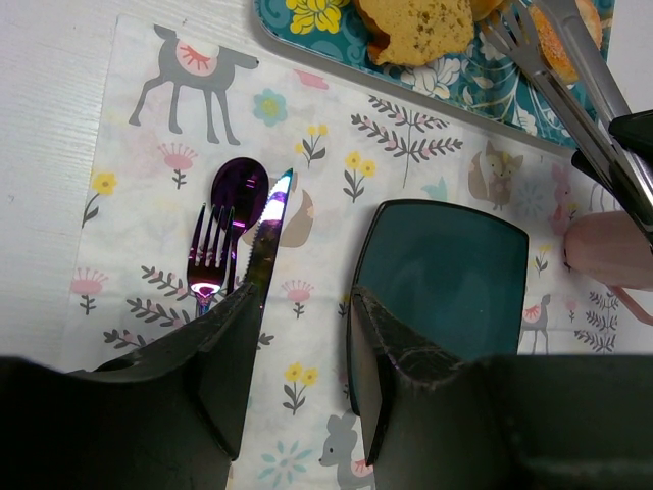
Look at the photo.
**Question:** What is the depth value of pixel (255,202), in centimeters? Answer in a sentence.
**Answer:** Relative to the camera, pixel (255,202) sits at a depth of 27.7 centimeters.

**Question:** Which object lies further away from the lens, pixel (63,352) or pixel (134,363)? Answer in a sentence.
**Answer:** Given pixel (63,352) and pixel (134,363), the farther one from the lens is pixel (63,352).

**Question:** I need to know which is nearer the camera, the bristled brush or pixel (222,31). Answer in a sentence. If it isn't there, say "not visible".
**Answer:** not visible

**Question:** At which pixel can you see the glossy square plate, and how far away, in centimeters? If it isn't there, say "not visible".
**Answer:** (449,276), 34.9 centimeters

